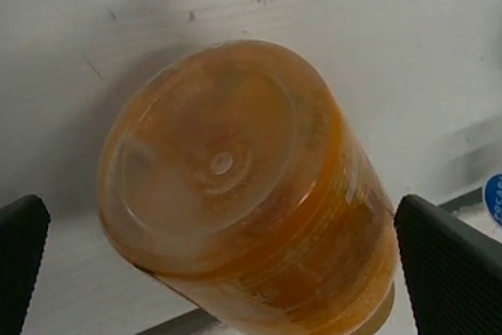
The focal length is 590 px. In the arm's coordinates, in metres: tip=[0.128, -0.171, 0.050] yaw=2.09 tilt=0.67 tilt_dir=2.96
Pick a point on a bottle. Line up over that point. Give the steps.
Bottle: pixel (241, 193)
Spot straight below the gripper: (213, 233)
Offset right in the image ≈ 0.000 m
Offset up in the image ≈ 0.018 m
Image right, in the arm's axes = (cos(yaw), sin(yaw)) = (cos(2.09), sin(2.09)) = (-0.496, 0.868)
Image up, in the arm's axes = (-sin(yaw), cos(yaw)) = (-0.868, -0.496)
Move = offset right × image right + offset up × image up = 0.000 × (-0.496, 0.868) + 0.018 × (-0.868, -0.496) = (-0.016, -0.009) m
New position = tip + move = (0.128, -0.171) + (-0.016, -0.009) = (0.112, -0.180) m
Length of the move = √((-0.016)² + (-0.009)²) = 0.018 m
Already lined up (within 0.02 m)? 0.018 < 0.02, so yes
